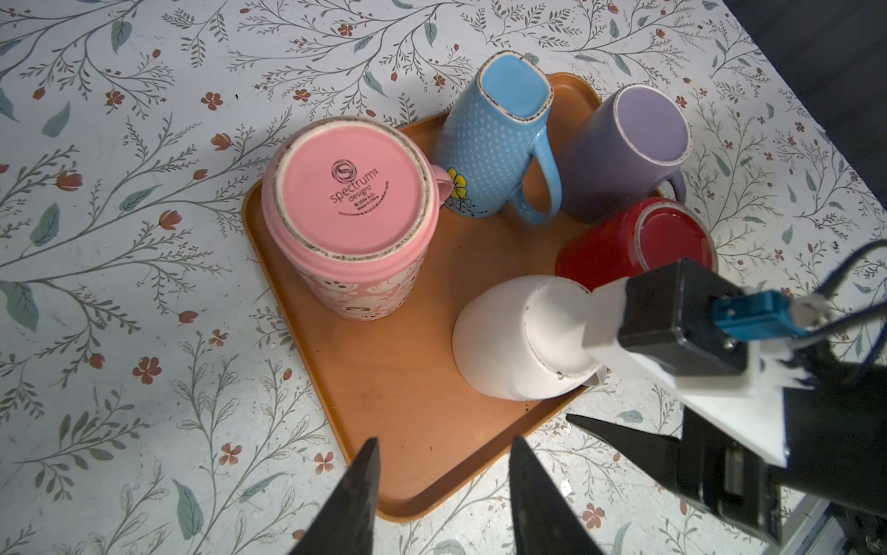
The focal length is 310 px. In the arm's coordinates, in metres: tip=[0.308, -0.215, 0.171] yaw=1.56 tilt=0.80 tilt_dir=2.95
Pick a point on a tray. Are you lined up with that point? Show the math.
Tray: pixel (402, 397)
Going straight down, the gripper lands at: (404, 415)
Offset right in the image ≈ -0.002 m
Offset up in the image ≈ 0.012 m
Image right, in the arm's axes = (cos(yaw), sin(yaw)) = (cos(1.56), sin(1.56)) = (0.011, 1.000)
Image up, in the arm's axes = (-sin(yaw), cos(yaw)) = (-1.000, 0.011)
Move = offset right × image right + offset up × image up = -0.002 × (0.011, 1.000) + 0.012 × (-1.000, 0.011) = (-0.012, -0.002) m
New position = tip + move = (0.308, -0.215) + (-0.012, -0.002) = (0.296, -0.217) m
Length of the move = √((-0.012)² + (-0.002)²) = 0.012 m
Lined up (within 0.02 m)? 0.012 < 0.02, so yes
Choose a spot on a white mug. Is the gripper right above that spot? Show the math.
White mug: pixel (522, 357)
Going straight down, the gripper lands at: (404, 415)
Offset right in the image ≈ 0.059 m
Offset up in the image ≈ 0.034 m
Image right, in the arm's axes = (cos(yaw), sin(yaw)) = (cos(1.56), sin(1.56)) = (0.011, 1.000)
Image up, in the arm's axes = (-sin(yaw), cos(yaw)) = (-1.000, 0.011)
Move = offset right × image right + offset up × image up = 0.059 × (0.011, 1.000) + 0.034 × (-1.000, 0.011) = (-0.033, 0.059) m
New position = tip + move = (0.308, -0.215) + (-0.033, 0.059) = (0.275, -0.156) m
Length of the move = √((-0.033)² + 0.059²) = 0.068 m
Lined up (within 0.02 m)? 0.068 ≥ 0.02, so no
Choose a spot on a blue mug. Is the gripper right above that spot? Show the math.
Blue mug: pixel (494, 135)
Going straight down, the gripper lands at: (404, 415)
Offset right in the image ≈ 0.049 m
Offset up in the image ≈ 0.170 m
Image right, in the arm's axes = (cos(yaw), sin(yaw)) = (cos(1.56), sin(1.56)) = (0.011, 1.000)
Image up, in the arm's axes = (-sin(yaw), cos(yaw)) = (-1.000, 0.011)
Move = offset right × image right + offset up × image up = 0.049 × (0.011, 1.000) + 0.170 × (-1.000, 0.011) = (-0.169, 0.051) m
New position = tip + move = (0.308, -0.215) + (-0.169, 0.051) = (0.139, -0.164) m
Length of the move = √((-0.169)² + 0.051²) = 0.177 m
Lined up (within 0.02 m)? 0.177 ≥ 0.02, so no
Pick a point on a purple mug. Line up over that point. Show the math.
Purple mug: pixel (626, 151)
Going straight down, the gripper lands at: (404, 415)
Offset right in the image ≈ 0.159 m
Offset up in the image ≈ 0.179 m
Image right, in the arm's axes = (cos(yaw), sin(yaw)) = (cos(1.56), sin(1.56)) = (0.011, 1.000)
Image up, in the arm's axes = (-sin(yaw), cos(yaw)) = (-1.000, 0.011)
Move = offset right × image right + offset up × image up = 0.159 × (0.011, 1.000) + 0.179 × (-1.000, 0.011) = (-0.177, 0.161) m
New position = tip + move = (0.308, -0.215) + (-0.177, 0.161) = (0.131, -0.054) m
Length of the move = √((-0.177)² + 0.161²) = 0.239 m
Lined up before moving (within 0.02 m)? 0.239 ≥ 0.02, so no
